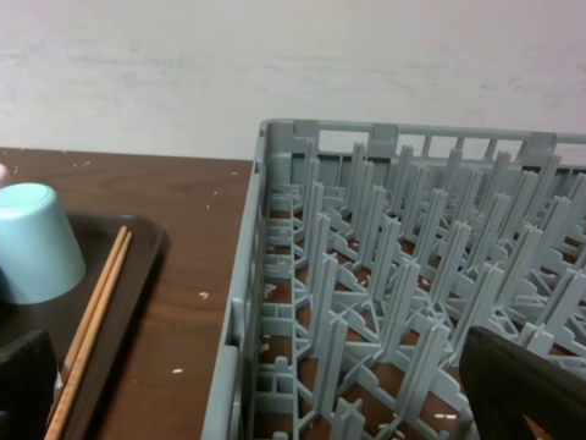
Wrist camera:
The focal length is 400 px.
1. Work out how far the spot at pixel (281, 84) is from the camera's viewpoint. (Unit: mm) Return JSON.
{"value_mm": 552}
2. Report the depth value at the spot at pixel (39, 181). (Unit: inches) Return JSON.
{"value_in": 19.9}
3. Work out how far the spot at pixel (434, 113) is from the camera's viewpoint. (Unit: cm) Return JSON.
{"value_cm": 57.2}
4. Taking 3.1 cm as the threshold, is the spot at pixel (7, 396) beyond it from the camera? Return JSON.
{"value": true}
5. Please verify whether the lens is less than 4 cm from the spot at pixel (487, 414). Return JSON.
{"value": false}
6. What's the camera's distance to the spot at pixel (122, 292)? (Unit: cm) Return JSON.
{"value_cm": 33.1}
